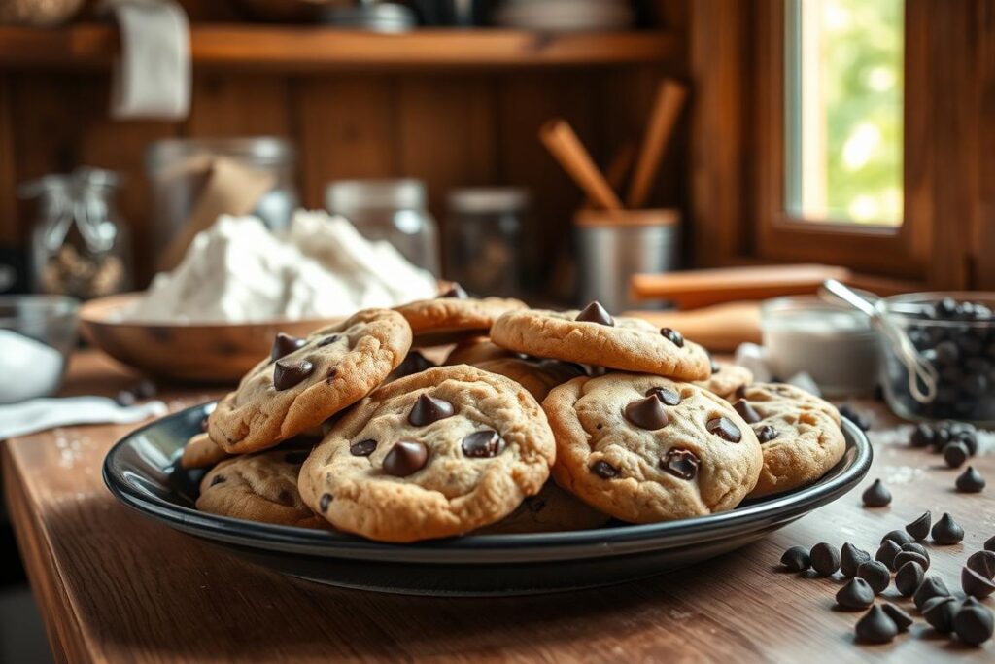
the pile of white flour at 281,273 length: 17.5 cm
the chocolate chip cookie at 430,456 ↔ the black ceramic plate at 467,553 distance: 4.3 cm
the chocolate chip cookie at 430,456 span: 9.4 cm
length estimate for the black ceramic plate at 467,553: 26.8 cm
